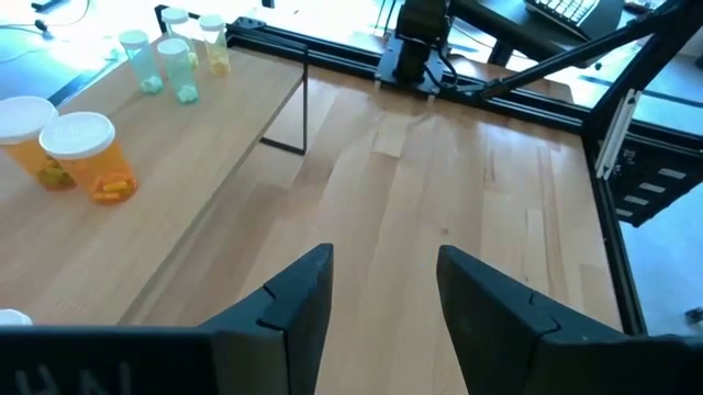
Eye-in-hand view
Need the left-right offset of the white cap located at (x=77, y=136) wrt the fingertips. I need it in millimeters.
209 mm left
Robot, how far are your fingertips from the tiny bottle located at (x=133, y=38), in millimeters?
approx. 365 mm
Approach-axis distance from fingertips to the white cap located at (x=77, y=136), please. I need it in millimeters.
approx. 155 mm
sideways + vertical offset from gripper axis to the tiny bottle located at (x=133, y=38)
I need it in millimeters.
224 mm left, then 87 mm up
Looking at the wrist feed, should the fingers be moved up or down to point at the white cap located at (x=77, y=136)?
up
